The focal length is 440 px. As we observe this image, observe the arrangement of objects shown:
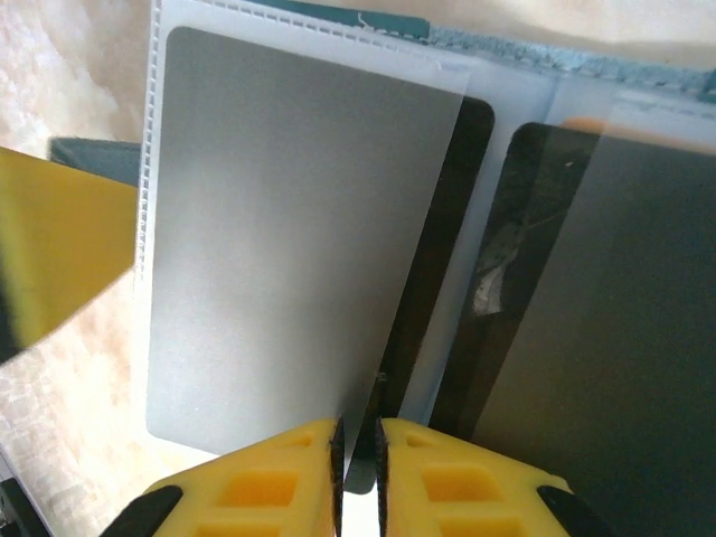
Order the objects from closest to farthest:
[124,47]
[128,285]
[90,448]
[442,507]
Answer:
[442,507] → [124,47] → [128,285] → [90,448]

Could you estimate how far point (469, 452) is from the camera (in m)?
0.07

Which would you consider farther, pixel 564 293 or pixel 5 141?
pixel 5 141

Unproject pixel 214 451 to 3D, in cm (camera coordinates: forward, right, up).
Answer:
(10.4, -3.4, -4.2)

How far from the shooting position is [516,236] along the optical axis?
0.07m

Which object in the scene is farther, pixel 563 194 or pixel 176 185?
pixel 176 185

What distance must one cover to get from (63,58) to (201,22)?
14.6cm

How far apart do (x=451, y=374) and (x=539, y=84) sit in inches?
1.88

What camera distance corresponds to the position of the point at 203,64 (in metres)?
0.08

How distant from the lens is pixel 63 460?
0.27 metres

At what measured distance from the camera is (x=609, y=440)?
0.07m

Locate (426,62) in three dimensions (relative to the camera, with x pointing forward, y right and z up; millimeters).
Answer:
(68, 11, 33)

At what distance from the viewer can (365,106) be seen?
7.3cm

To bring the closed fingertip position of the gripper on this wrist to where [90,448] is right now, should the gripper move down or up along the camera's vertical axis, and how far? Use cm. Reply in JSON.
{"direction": "down", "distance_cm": 5.9}

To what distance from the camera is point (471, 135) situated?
0.221 ft

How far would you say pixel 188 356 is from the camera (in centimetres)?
9.8

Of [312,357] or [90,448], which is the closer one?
[312,357]

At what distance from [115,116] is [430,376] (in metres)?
0.15

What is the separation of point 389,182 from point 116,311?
0.16 m

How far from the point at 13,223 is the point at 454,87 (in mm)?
74

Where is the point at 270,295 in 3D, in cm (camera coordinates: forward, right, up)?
(8.7, -1.7, -0.4)

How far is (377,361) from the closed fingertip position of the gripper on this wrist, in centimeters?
2.1

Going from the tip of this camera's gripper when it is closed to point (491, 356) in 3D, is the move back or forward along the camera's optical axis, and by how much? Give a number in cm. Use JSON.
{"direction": "back", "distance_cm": 2.1}

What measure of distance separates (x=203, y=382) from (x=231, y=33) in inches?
2.81

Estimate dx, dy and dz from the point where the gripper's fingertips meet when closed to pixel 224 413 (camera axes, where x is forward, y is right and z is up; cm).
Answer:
(0.6, -3.1, 0.3)

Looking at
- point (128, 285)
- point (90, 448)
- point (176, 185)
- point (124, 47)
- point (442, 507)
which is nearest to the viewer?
point (442, 507)

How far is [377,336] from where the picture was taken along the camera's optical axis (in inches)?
3.22
